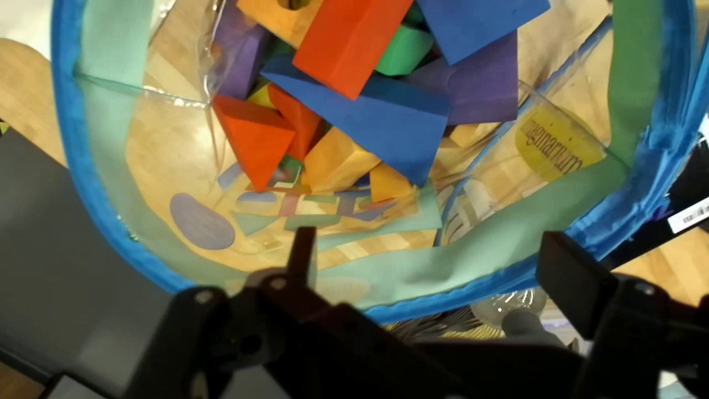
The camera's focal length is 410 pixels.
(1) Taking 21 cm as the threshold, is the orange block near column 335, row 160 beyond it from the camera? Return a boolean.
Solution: true
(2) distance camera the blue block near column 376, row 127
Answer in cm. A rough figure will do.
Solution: Estimated at 31 cm.
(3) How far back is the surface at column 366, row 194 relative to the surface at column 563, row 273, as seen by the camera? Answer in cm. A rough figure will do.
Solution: Around 22 cm, I think.
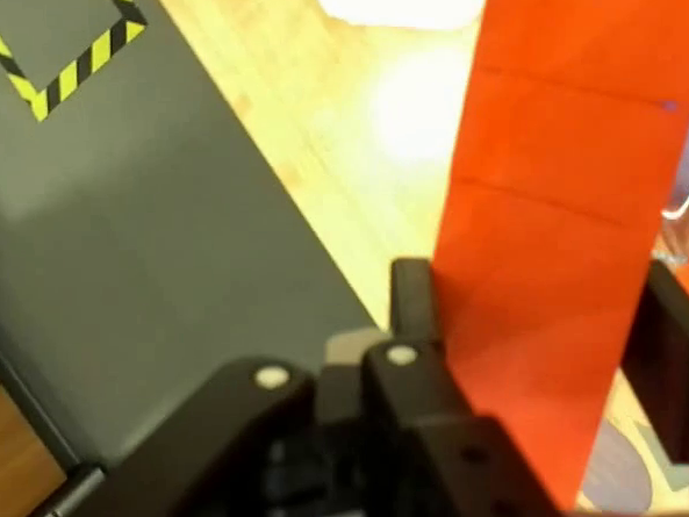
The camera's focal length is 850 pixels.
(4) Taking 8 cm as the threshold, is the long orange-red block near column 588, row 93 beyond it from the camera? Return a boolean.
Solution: true
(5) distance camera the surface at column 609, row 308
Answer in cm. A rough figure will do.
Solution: Estimated at 15 cm.
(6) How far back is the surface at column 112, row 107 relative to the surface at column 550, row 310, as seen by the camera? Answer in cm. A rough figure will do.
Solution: Around 191 cm, I think.
